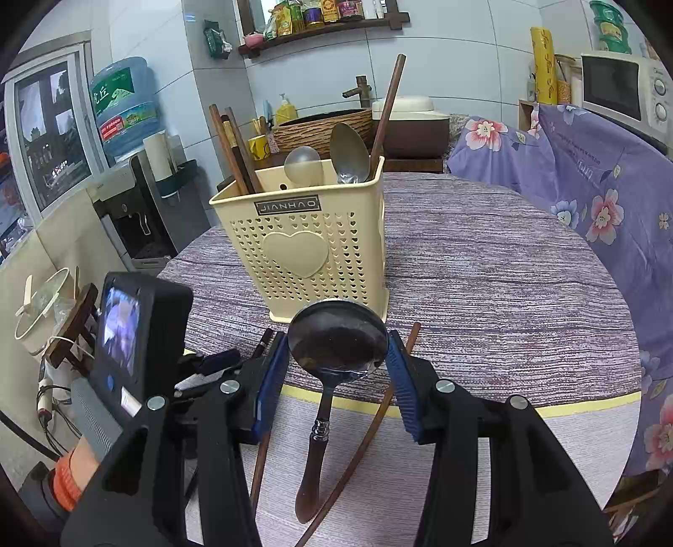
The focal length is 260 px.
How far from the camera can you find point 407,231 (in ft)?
1.268

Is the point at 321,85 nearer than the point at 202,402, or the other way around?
the point at 202,402

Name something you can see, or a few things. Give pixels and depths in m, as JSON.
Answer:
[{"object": "dark ladle", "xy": [337, 341], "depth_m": 0.110}]

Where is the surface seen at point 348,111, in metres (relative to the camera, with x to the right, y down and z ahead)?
(0.049, -0.667, 0.930)

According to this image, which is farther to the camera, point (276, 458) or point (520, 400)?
point (276, 458)

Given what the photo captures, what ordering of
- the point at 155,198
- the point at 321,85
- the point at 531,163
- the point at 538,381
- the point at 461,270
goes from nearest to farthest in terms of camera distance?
the point at 538,381, the point at 461,270, the point at 531,163, the point at 155,198, the point at 321,85

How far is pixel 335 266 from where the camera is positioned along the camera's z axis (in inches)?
8.49

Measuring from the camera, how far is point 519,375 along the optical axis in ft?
0.586

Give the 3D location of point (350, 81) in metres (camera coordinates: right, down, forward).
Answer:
(0.060, -0.847, 0.929)

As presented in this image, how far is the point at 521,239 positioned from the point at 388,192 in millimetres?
282

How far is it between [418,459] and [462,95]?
1.275 m

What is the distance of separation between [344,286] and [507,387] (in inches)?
7.00

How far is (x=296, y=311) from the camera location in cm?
27.3

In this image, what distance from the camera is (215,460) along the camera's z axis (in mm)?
46

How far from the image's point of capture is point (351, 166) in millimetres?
209

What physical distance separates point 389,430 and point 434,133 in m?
0.722

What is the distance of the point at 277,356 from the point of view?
0.098m

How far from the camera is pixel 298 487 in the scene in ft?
0.482
